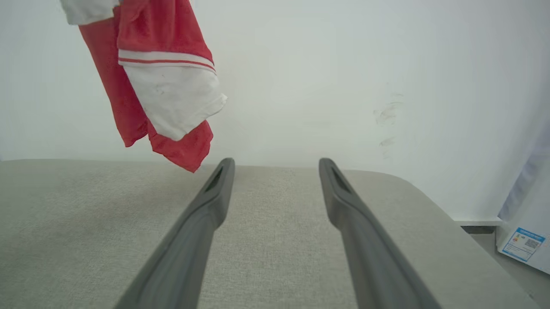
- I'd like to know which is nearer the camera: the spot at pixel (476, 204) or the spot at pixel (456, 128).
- The spot at pixel (456, 128).
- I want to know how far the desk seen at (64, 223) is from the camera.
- About 29.3 centimetres.
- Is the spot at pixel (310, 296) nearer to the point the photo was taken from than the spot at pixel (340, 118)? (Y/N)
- Y.
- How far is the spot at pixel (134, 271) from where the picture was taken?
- About 23.5 centimetres.
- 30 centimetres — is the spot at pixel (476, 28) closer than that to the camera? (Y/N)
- N.
